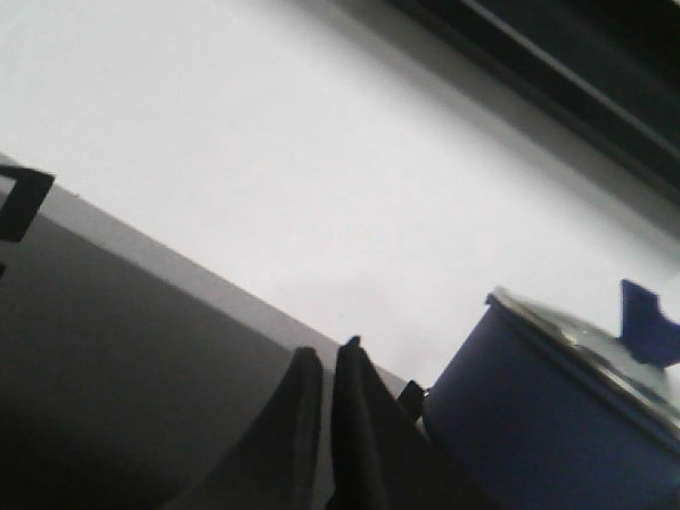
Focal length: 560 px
Of the two, the point at x=415, y=305 and the point at x=306, y=13, the one nearest the camera is the point at x=306, y=13.
Looking at the point at x=378, y=452 and the point at x=448, y=405, what sits nearer the lens is the point at x=378, y=452.
Between the point at x=624, y=238 and the point at x=539, y=68, the nearer to the camera turns out to be the point at x=539, y=68.
The 3D distance between the point at x=306, y=13 and the point at x=539, y=68 comes to 21 cm.
The range from the camera to the point at x=457, y=181 is 57 cm.
